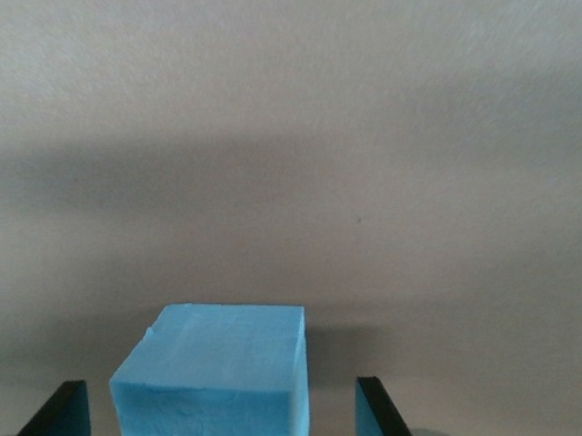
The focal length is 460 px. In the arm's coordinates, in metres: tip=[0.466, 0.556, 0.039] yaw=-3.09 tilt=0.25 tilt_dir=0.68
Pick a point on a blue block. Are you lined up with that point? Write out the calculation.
Blue block: at (209, 404)
Where the gripper would land: (223, 389)
Gap right in the image ≈ 0.005 m, ignoring height (the point only appears left of the landing spot because of the viewpoint)
Gap up in the image ≈ 0.016 m, ignoring height (the point only appears below the landing spot because of the viewpoint)
Image right, in the arm's axes = (cos(yaw), sin(yaw)) = (cos(-3.09), sin(-3.09)) = (-0.999, -0.052)
Image up, in the arm's axes = (-sin(yaw), cos(yaw)) = (0.052, -0.999)
Move = gap right * image right + gap up * image up = 0.005 * (-0.999, -0.052) + 0.016 * (0.052, -0.999) = (-0.004, -0.016) m
New position = tip + move = (0.466, 0.556) + (-0.004, -0.016) = (0.462, 0.540) m
Length of the move = sqrt((-0.004)^2 + (-0.016)^2) = 0.016 m
Lined up (within 0.02 m)? 0.016 < 0.02, so yes
